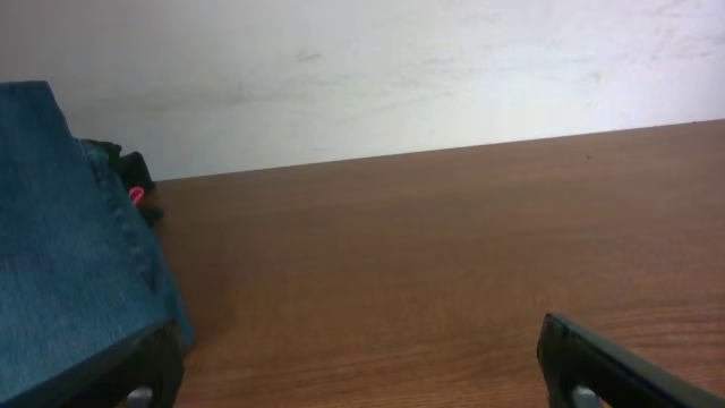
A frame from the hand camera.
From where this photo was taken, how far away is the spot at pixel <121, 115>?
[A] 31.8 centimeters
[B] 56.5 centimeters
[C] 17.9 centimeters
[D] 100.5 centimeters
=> [B]
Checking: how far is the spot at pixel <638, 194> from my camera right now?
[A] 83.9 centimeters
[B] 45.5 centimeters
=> [B]
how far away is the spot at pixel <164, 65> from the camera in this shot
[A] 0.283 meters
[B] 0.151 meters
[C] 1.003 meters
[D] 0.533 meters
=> [D]
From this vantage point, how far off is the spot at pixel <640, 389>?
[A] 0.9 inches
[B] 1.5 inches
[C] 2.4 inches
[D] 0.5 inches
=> [C]
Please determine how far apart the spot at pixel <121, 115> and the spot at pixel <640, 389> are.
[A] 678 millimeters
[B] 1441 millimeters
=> [A]
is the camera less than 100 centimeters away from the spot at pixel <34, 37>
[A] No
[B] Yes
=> [B]
